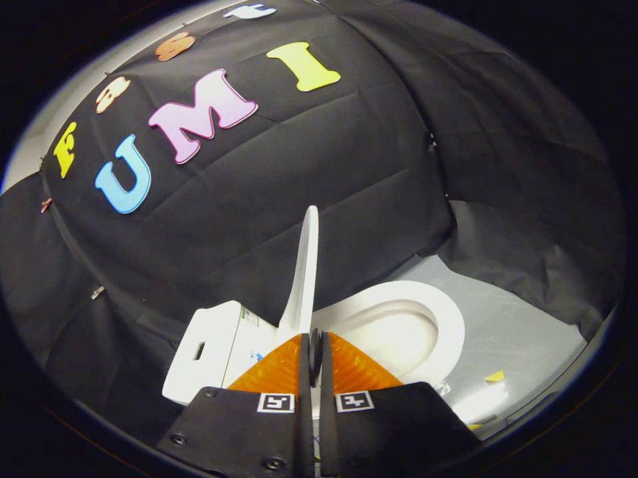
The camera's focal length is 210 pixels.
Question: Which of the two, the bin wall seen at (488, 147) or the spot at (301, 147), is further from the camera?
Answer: Bin wall not visible

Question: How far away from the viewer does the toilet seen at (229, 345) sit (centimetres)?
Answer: 43.0 cm

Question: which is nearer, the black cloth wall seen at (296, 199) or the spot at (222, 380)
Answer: The spot at (222, 380)

